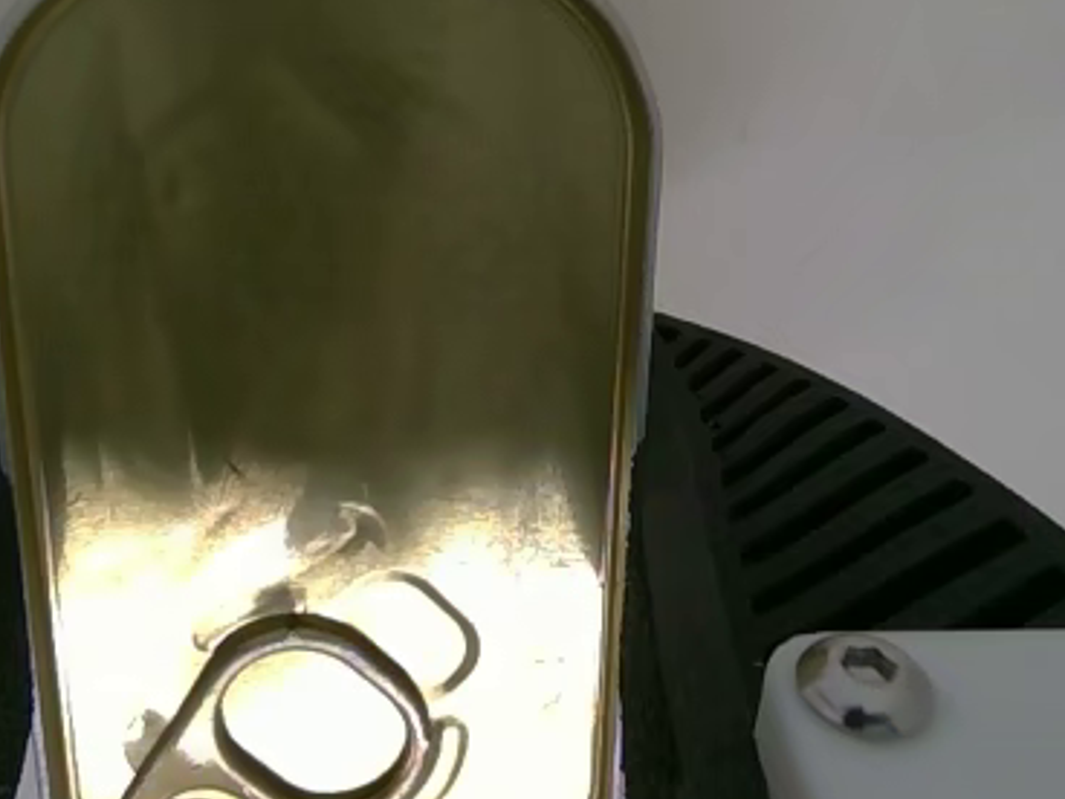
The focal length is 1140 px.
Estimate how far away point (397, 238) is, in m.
0.093
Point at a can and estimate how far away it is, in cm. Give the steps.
Position in the image: (316, 189)
Edges: (4, 450), (632, 450)
Apparent size = 632 − 4 = 628 px
Actual size ≈ 5.2 cm
Distance from the camera = focal length × actual size ÷ apparent size = 1140 × 5.2 ÷ 628 = 9.4 cm
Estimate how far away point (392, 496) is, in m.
0.096
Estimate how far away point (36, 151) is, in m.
0.089
